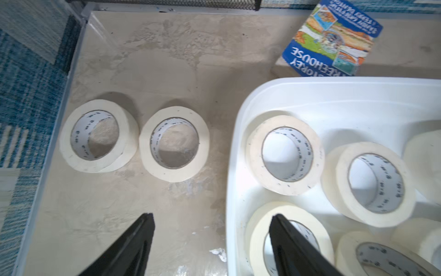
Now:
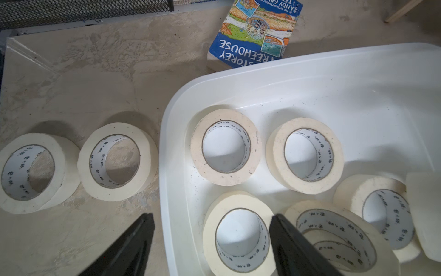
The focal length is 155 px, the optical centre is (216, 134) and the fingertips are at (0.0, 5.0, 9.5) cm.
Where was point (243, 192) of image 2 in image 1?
[295, 205]
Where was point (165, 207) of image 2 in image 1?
[230, 200]
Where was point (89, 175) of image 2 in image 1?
[148, 151]
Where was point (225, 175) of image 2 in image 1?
[282, 183]
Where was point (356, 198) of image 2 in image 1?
[427, 244]
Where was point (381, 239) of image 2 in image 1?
out of view
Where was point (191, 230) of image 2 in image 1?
[235, 230]
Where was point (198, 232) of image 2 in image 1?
[240, 234]
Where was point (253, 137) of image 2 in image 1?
[316, 151]
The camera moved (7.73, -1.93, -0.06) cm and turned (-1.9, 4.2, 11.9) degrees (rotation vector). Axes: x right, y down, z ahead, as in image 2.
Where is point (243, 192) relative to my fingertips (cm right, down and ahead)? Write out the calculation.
Same point in image 1: (295, 205)
Lens distortion: small
Corrected for the turn = (295, 205) rotated by (1.9, -4.2, -11.9) degrees = (292, 181)
Parallax in x = 292 - 243 = 49 px
Pixels from centre = 292 - 216 = 76 px
Depth = (focal length · move right - pixels from centre · move ahead) / parallax = (155 · 7.73 - 76 · (-0.06)) / 49 = (1198.15 - (-4.56)) / 49 = 1202.71 / 49 = 24.5 cm
Right of the camera ≈ 4.3 cm
Down from the camera ≈ 8.6 cm
Offset = (right, down, depth) - fingertips = (4.3, 8.6, 24.5) - (0.0, 5.0, 9.5) = (4.3, 3.6, 15.0) cm
If I closed now, would that point be between the fingertips? no
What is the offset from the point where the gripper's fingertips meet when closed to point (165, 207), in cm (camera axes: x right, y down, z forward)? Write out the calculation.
Same point in image 1: (230, 200)
Lens distortion: small
Corrected for the turn = (230, 200) rotated by (1.9, -4.2, -11.9) degrees = (231, 191)
Parallax in x = 231 - 165 = 66 px
Pixels from centre = 231 - 216 = 15 px
Depth = (focal length · move right - pixels from centre · move ahead) / parallax = (155 · 7.73 - 15 · (-0.06)) / 66 = (1198.15 - (-0.9)) / 66 = 1199.05 / 66 = 18.2 cm
Right of the camera ≈ -6.0 cm
Down from the camera ≈ 8.0 cm
Offset = (right, down, depth) - fingertips = (-6.0, 8.0, 18.2) - (0.0, 5.0, 9.5) = (-6.0, 3.0, 8.7) cm
If I closed now, would that point be between the fingertips? no
